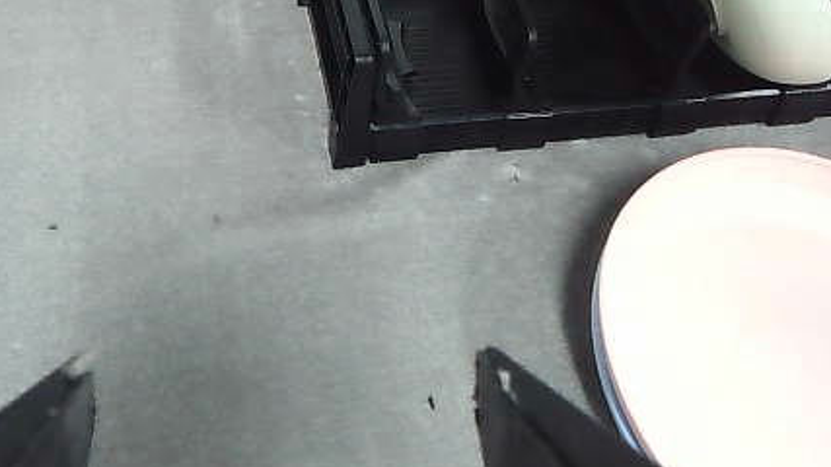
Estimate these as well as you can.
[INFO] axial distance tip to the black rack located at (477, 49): 34.2 centimetres
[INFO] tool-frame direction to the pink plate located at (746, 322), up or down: down
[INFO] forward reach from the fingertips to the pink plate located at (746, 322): 23.5 centimetres
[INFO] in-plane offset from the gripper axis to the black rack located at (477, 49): right 9.7 centimetres, then down 3.1 centimetres
